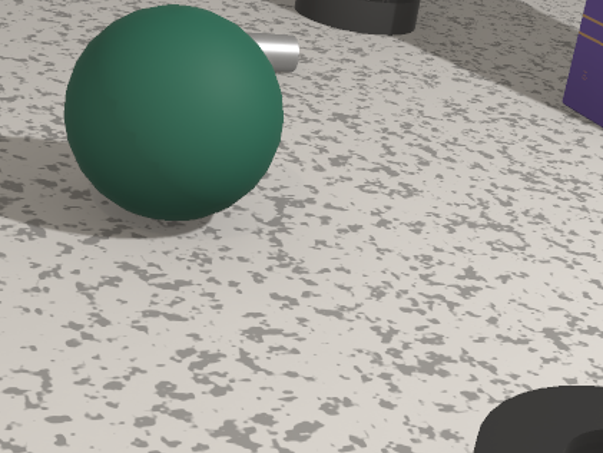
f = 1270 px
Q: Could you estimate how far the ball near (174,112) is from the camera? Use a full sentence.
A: The z-distance from the camera to the ball near (174,112) is 31.1 cm.
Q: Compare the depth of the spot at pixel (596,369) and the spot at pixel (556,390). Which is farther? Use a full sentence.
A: Given the spot at pixel (596,369) and the spot at pixel (556,390), the farther one from the lens is the spot at pixel (596,369).
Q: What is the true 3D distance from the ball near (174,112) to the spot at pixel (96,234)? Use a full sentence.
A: Measured in 3D, the distance from the ball near (174,112) to the spot at pixel (96,234) is 4.2 cm.
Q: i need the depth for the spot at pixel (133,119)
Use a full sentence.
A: The spot at pixel (133,119) sits 31.2 cm from the camera.
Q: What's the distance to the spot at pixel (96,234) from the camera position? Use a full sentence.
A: From the viewpoint of this photo, the spot at pixel (96,234) is 33.1 cm away.
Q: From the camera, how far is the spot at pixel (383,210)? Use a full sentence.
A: The range from the camera to the spot at pixel (383,210) is 37.6 cm.
